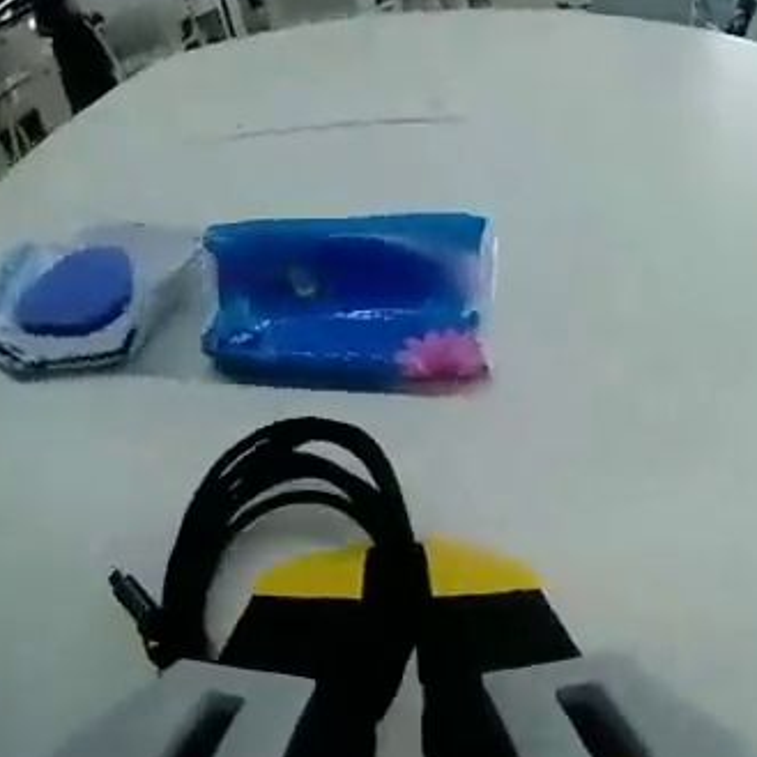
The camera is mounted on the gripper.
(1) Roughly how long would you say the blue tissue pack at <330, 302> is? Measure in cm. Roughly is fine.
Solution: 12 cm
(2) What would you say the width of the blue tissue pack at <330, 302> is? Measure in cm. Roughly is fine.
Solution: 7 cm
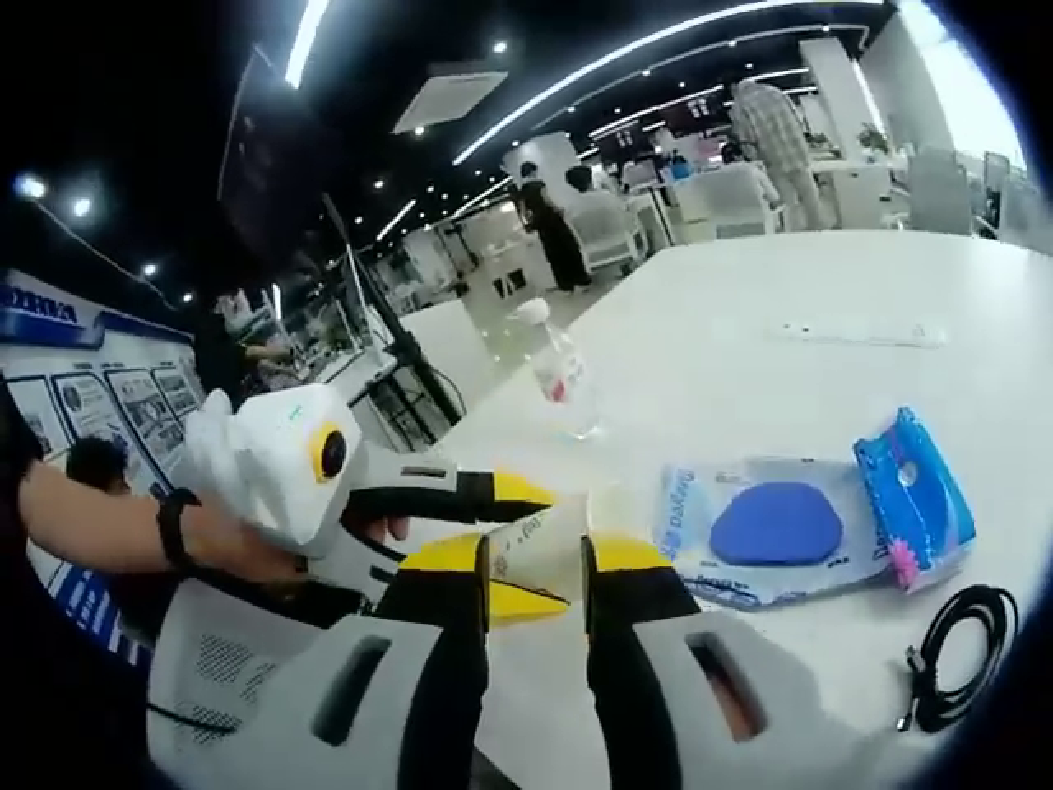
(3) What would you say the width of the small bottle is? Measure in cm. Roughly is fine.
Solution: 6 cm
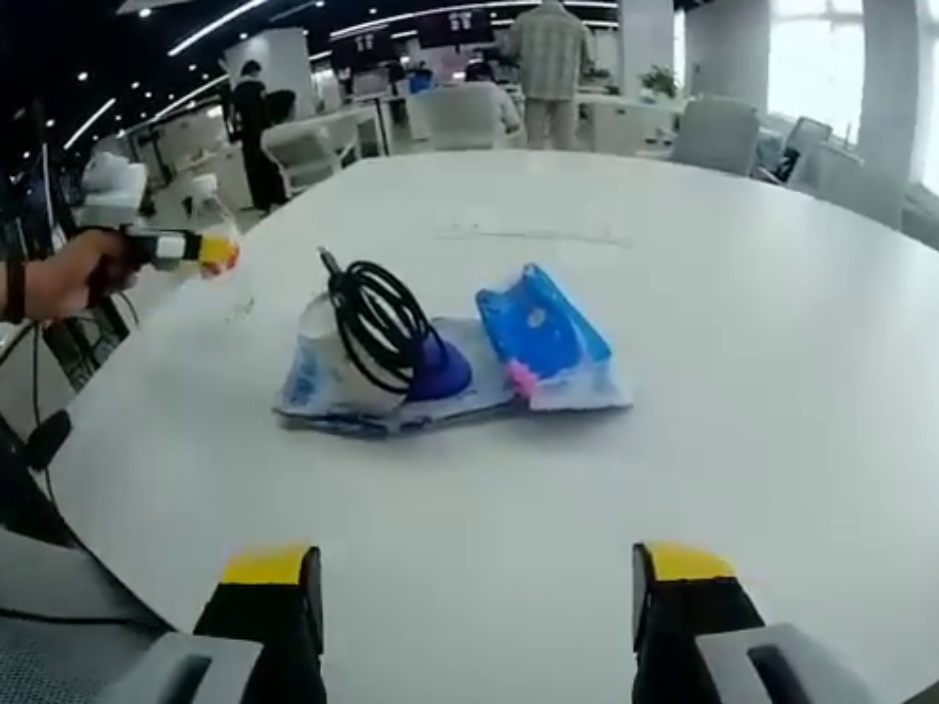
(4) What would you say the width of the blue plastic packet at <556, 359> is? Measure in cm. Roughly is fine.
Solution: 7 cm
